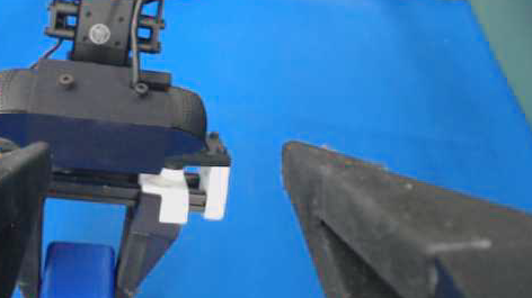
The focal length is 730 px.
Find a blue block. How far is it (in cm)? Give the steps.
Location: (78, 277)
Edges: (41, 291), (112, 293)
Apparent size = √((112 - 41)² + (293 - 291)²) = 71 px
Real size ≈ 3.6 cm
Depth = focal length × real size / apparent size = 730 × 3.6 / 71 = 37.0 cm
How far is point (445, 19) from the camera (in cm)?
75.7
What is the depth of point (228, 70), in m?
0.632
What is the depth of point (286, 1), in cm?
72.8
